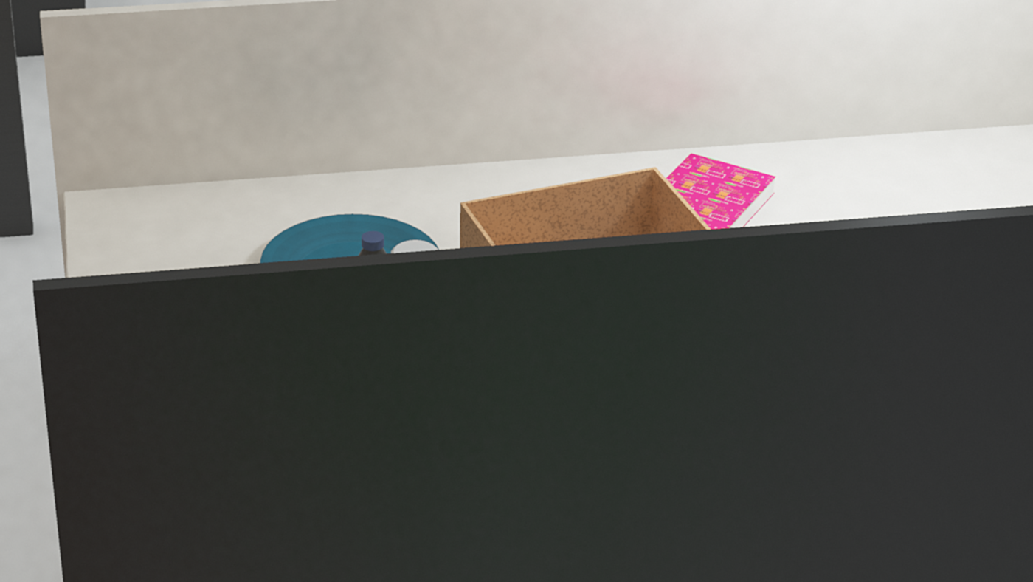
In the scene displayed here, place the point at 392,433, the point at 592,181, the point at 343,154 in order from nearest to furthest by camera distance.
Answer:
the point at 392,433
the point at 592,181
the point at 343,154

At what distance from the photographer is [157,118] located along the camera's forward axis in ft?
11.765

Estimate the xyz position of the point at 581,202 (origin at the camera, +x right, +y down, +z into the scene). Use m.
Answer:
(0.092, -0.127, 3.457)

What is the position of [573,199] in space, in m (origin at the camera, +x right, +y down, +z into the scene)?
(0.081, -0.130, 3.450)

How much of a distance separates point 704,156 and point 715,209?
15.6 centimetres

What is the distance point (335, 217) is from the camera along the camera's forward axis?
3541 millimetres

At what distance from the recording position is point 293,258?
3.463 m

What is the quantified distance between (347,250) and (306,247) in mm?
58

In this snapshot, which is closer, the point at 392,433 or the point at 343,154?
the point at 392,433

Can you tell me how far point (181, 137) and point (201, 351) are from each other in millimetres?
1151

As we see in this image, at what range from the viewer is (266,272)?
2.474 m

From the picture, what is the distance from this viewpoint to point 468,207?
3373 millimetres

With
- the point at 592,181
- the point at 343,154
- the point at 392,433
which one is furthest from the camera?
the point at 343,154

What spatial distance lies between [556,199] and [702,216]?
240 mm

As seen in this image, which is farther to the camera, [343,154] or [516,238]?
[343,154]

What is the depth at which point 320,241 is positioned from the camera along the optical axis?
350.6 cm

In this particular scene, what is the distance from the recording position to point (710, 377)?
264.4 centimetres

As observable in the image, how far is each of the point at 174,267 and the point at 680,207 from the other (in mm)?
724

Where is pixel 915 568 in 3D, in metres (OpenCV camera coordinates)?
(0.468, 0.325, 2.846)

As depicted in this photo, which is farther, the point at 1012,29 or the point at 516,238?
the point at 1012,29

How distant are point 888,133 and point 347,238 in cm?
90.3

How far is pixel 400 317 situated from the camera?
253.1 cm

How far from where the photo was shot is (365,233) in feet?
10.595
